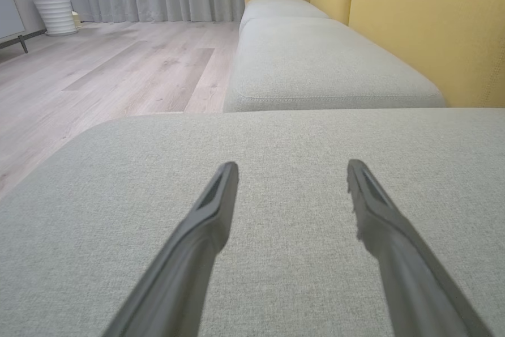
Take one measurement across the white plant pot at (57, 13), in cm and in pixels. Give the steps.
True size ~ 28.0 cm
Endpoints: (41, 17), (71, 10)
Size in the image = sqrt((71 - 41)**2 + (17 - 10)**2) = 31 px
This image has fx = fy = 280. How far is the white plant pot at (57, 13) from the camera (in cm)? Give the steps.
Distance = focal length * true size / size in the image = 280 * 28.0 / 31 = 252.9 cm
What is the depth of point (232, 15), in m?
3.531
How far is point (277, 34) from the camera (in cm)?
106.8
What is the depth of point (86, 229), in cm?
25.7
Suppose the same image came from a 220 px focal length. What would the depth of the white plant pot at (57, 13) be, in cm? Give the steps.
Distance = focal length * true size / size in the image = 220 * 28.0 / 31 = 198.7 cm
